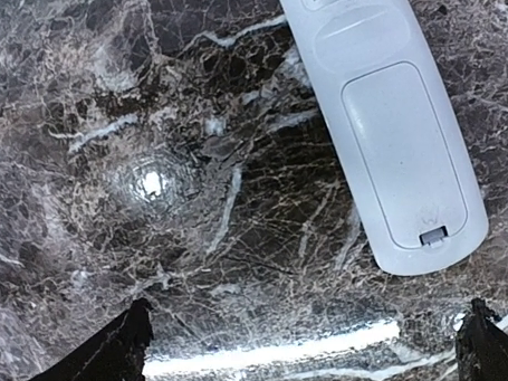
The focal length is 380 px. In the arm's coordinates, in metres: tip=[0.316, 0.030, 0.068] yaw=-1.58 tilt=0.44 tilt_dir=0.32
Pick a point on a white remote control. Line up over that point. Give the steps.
White remote control: pixel (364, 53)
Where the gripper would land: (324, 266)
Gap right in the image: about 0.016 m
Gap up in the image: about 0.081 m
Image right, in the arm's axes = (cos(yaw), sin(yaw)) = (cos(-1.58), sin(-1.58)) = (-0.009, -1.000)
Image up, in the arm's axes = (-sin(yaw), cos(yaw)) = (1.000, -0.009)
Move = gap right * image right + gap up * image up = 0.016 * (-0.009, -1.000) + 0.081 * (1.000, -0.009) = (0.081, -0.017) m
Goal = tip + move = (0.316, 0.030) + (0.081, -0.017) = (0.397, 0.013) m
Length of the move = sqrt(0.081^2 + (-0.017)^2) = 0.083 m
Already lined up (within 0.02 m)? 0.083 >= 0.02, so no
